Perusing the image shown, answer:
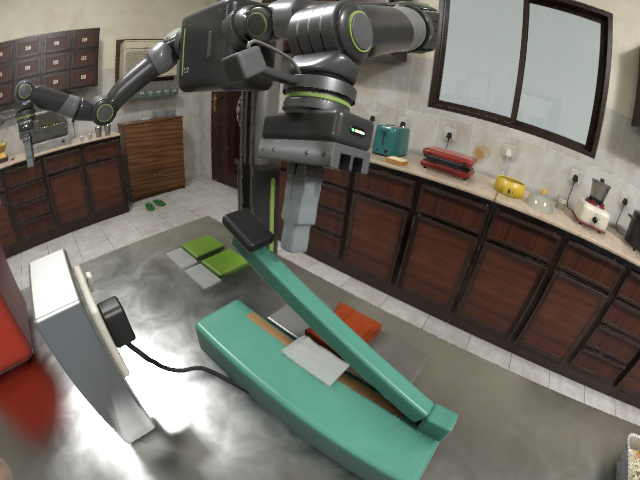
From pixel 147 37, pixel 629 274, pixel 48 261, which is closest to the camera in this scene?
pixel 48 261

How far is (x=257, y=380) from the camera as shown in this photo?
283mm

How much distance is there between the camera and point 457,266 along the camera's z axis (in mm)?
1491

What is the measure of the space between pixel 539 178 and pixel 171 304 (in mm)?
1997

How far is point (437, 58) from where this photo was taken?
1.61m

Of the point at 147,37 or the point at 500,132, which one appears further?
the point at 147,37

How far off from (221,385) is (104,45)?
3545 mm

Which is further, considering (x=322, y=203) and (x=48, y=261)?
(x=322, y=203)

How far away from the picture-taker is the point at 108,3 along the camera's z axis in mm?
1761

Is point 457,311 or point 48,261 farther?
point 457,311

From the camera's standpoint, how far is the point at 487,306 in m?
1.44

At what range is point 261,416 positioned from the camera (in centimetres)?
29.3

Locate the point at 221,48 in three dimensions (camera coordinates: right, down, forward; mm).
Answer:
(-249, -484, 597)

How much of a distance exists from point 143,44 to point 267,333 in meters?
3.42

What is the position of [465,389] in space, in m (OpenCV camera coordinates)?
(0.205, 0.211, 0.338)

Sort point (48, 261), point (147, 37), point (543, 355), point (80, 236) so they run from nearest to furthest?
point (48, 261), point (543, 355), point (80, 236), point (147, 37)

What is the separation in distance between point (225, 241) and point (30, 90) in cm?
74.5

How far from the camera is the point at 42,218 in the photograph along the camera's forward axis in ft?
5.98

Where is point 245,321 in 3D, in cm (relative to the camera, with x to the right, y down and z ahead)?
(-9.6, 10.5, 35.8)

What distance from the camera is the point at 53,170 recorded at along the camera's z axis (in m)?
1.79

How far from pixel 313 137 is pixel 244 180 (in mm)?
847

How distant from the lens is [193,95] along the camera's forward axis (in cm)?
318.3

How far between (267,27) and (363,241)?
1.46 metres
